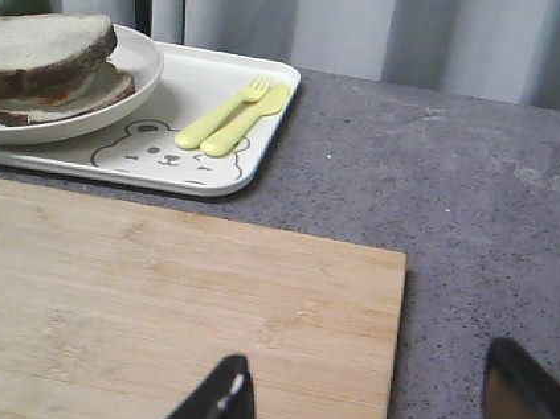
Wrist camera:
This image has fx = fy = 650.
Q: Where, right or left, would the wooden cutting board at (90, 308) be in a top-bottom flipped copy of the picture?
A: left
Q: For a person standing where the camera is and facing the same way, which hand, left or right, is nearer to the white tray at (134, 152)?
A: left
